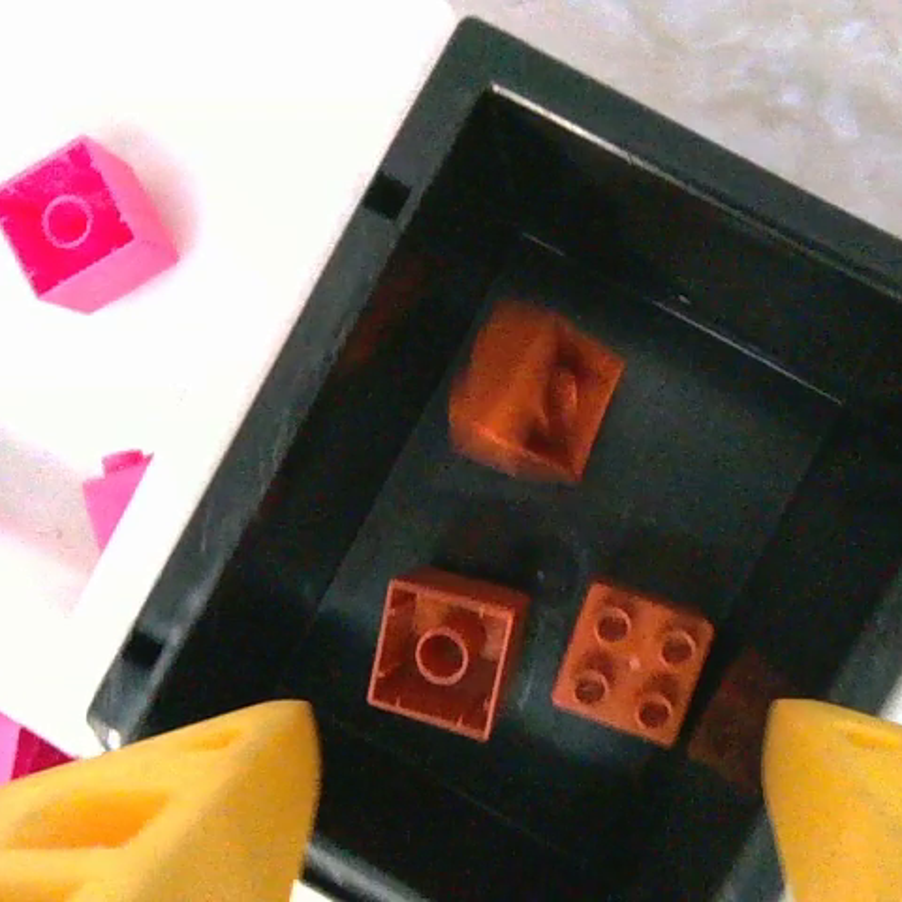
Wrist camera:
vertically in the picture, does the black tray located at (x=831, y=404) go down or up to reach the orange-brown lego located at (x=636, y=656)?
Down
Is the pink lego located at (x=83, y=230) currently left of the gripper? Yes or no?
Yes
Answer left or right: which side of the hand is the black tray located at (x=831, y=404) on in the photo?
Right
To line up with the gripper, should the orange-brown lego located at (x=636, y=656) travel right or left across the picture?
Left
